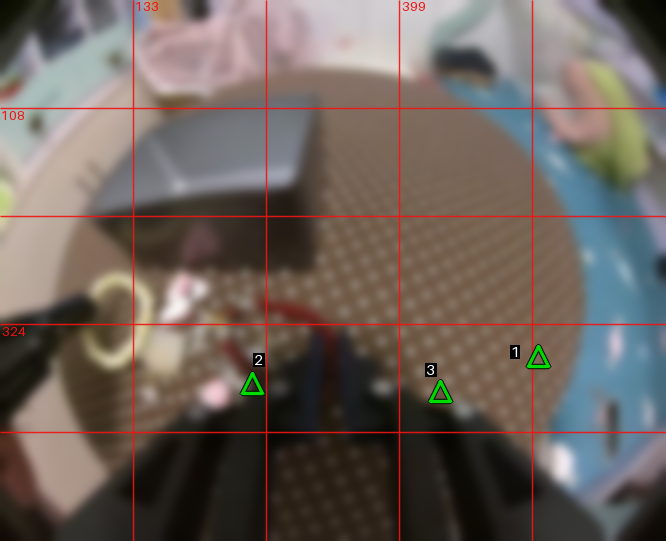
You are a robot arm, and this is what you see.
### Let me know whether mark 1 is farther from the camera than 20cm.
No.

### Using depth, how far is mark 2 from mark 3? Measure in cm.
10.0cm.

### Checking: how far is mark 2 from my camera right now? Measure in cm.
12.6cm.

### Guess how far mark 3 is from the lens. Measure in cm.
11.7cm.

